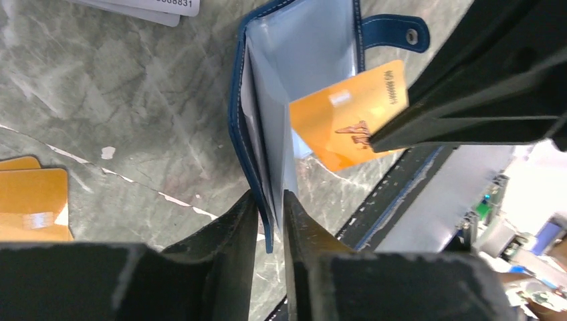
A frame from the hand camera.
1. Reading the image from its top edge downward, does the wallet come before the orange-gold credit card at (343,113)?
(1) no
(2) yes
2
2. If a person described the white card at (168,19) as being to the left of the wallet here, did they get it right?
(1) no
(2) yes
2
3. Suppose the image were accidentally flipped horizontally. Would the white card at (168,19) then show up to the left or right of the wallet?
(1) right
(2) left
1
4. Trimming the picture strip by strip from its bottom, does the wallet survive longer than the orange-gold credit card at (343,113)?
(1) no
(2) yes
2
